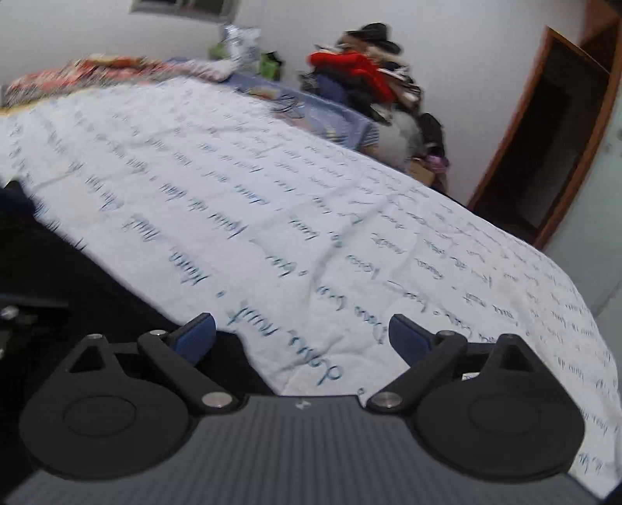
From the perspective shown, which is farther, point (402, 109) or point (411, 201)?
point (402, 109)

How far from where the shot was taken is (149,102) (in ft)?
1.77

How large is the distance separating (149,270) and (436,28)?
279.4 cm

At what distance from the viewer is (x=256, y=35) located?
7.028 feet

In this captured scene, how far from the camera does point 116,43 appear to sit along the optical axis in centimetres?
143.6

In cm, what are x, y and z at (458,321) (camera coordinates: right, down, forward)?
(16.1, 7.5, 26.6)

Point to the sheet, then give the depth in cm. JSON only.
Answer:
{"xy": [311, 194], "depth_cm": 38.7}

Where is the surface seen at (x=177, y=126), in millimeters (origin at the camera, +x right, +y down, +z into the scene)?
(-230, -222, 454)

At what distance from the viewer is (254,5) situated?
7.103 ft

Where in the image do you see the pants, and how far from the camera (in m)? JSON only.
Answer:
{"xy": [78, 280], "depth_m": 0.158}

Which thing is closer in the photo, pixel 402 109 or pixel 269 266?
pixel 269 266

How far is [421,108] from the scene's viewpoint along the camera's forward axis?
2191 millimetres

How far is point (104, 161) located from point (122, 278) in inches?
8.58

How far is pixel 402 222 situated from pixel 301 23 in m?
2.91

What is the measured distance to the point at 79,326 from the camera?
0.14 m

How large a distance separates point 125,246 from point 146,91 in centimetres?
66.6

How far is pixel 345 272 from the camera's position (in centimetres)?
27.6

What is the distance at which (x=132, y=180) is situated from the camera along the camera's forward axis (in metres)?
0.29

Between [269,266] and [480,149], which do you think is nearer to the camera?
[269,266]
